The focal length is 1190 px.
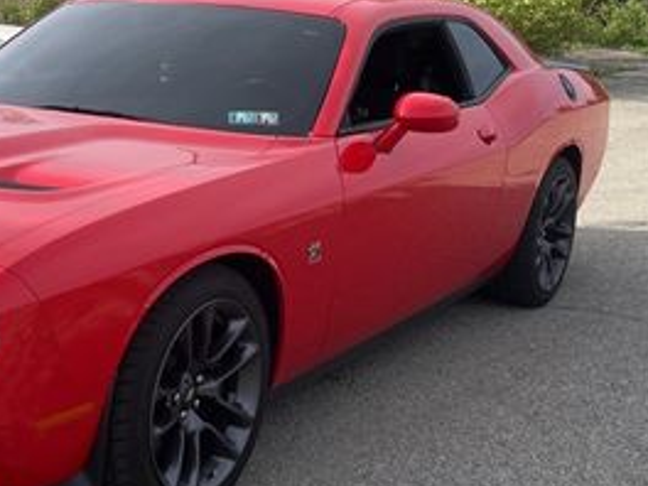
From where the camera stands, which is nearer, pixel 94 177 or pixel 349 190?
pixel 94 177

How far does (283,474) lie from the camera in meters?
3.71

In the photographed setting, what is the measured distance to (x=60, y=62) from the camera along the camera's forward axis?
14.2 feet

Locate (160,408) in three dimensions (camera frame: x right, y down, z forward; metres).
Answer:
(-0.43, 0.44, 3.13)

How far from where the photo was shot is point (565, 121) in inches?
228

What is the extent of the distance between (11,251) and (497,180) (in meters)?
2.76

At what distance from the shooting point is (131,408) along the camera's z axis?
294cm

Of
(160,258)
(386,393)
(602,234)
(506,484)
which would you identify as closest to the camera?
(160,258)

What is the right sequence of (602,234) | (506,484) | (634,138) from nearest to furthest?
1. (506,484)
2. (602,234)
3. (634,138)

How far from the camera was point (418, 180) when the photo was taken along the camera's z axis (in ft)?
14.0

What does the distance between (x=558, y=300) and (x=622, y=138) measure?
24.7 ft

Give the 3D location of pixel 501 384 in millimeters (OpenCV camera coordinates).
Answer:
(681, 548, 4736)

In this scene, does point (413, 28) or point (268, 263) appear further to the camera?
point (413, 28)

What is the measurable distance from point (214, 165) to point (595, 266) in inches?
153

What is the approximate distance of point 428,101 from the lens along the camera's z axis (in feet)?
12.9

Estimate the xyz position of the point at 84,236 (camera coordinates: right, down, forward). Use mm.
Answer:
(-565, -15, 2782)

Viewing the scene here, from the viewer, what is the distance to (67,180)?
313 centimetres

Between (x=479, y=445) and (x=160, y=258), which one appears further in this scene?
(x=479, y=445)

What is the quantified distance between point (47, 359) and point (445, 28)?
113 inches

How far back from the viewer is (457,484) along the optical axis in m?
3.77

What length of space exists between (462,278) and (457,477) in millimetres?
1272

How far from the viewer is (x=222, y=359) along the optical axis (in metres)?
3.34

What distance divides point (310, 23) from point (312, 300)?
1.13m
